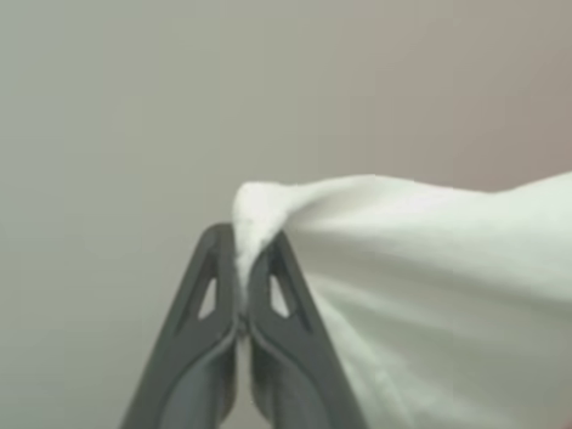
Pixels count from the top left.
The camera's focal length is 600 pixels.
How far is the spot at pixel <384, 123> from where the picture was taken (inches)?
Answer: 13.0 in
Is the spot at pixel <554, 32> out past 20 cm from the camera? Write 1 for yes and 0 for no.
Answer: 1
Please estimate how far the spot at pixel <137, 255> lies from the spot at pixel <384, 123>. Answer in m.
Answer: 0.157 m
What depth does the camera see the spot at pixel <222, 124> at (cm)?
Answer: 30.9 cm
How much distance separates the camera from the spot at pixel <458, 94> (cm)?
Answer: 33.2 cm
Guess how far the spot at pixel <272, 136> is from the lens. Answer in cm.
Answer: 31.9 cm
